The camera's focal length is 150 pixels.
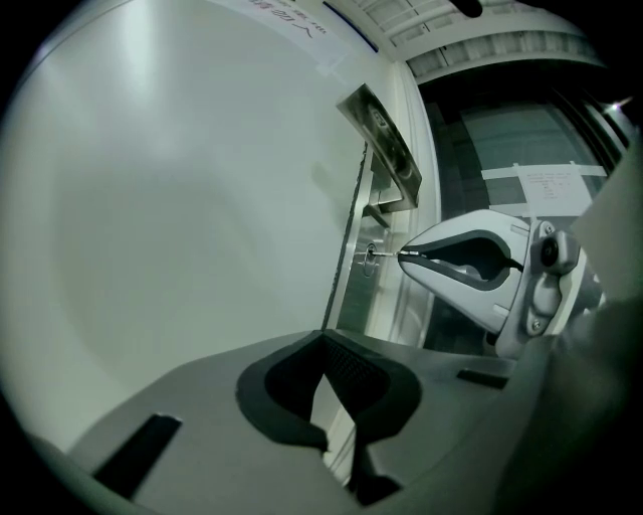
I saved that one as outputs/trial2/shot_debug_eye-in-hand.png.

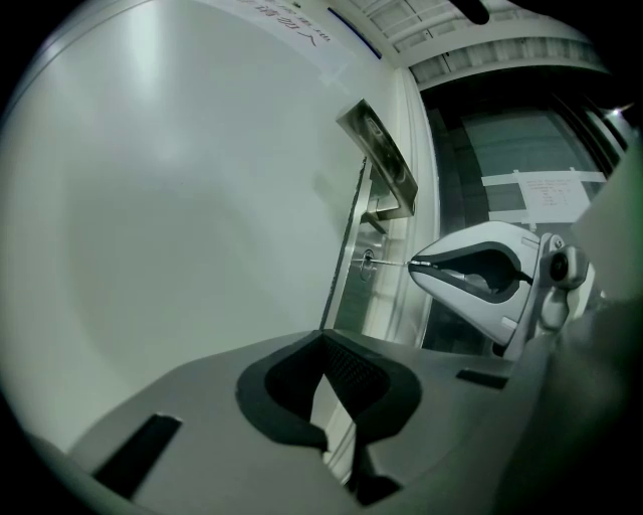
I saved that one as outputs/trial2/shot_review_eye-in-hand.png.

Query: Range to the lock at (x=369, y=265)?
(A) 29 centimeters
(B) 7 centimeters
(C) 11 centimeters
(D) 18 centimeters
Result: D
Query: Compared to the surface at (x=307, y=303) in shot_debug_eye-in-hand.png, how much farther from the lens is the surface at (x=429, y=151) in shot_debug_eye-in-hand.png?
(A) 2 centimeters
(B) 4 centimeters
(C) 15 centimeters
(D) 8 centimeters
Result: C
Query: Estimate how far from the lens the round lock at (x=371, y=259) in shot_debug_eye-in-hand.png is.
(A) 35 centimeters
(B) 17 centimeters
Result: B
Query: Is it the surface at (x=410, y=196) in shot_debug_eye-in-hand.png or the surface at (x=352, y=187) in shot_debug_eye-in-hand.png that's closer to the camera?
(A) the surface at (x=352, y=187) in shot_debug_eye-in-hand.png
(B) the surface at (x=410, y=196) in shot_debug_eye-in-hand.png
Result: B
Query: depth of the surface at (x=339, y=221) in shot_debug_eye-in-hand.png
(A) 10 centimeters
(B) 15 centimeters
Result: B
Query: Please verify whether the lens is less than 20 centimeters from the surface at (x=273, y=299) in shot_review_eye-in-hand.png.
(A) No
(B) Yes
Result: B
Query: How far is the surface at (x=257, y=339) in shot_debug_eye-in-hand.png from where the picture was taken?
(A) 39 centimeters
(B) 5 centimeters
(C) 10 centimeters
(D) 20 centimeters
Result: C
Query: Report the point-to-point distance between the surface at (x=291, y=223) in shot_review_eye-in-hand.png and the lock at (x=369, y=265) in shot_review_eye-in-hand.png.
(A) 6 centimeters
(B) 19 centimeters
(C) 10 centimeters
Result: C
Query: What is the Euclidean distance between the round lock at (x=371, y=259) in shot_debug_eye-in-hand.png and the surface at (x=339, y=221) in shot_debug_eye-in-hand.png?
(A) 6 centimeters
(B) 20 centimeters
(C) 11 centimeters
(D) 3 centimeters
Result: A
